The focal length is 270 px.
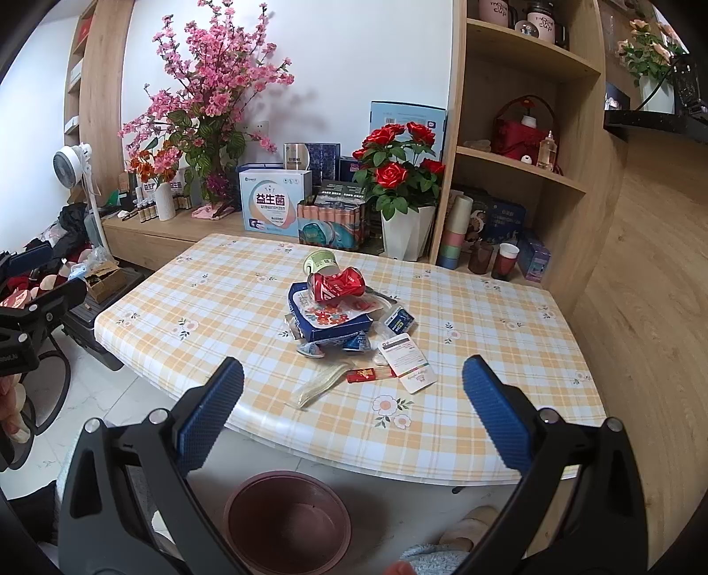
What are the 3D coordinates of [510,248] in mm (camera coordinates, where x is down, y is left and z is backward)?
(-109, -481, -736)

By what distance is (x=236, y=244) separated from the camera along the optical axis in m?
0.835

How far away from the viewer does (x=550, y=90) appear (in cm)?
61.3

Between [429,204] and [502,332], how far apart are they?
0.406m

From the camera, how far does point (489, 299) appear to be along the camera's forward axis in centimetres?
65.5

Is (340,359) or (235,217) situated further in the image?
(235,217)

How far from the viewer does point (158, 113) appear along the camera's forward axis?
0.747 m

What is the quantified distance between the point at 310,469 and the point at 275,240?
2.574ft

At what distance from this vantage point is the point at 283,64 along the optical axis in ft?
2.456

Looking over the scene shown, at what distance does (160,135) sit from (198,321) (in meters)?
0.934

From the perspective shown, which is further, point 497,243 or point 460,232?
point 497,243

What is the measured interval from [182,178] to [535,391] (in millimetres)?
1618

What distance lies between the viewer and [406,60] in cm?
76.1

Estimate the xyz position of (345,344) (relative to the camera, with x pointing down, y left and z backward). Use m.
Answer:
(0.100, 0.015, -0.444)

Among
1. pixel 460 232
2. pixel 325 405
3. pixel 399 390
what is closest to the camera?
pixel 325 405

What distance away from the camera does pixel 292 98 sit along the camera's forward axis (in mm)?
952

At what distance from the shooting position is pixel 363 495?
0.633 metres

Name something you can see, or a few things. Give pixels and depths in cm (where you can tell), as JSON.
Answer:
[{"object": "red rose pot", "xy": [405, 199], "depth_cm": 72.0}, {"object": "blue coffee box", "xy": [339, 332]}, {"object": "white card", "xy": [407, 361], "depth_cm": 44.9}, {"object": "red packet", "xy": [369, 375], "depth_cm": 43.3}, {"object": "crushed red can", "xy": [338, 284], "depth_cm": 51.6}, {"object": "brown bin", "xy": [288, 521]}]
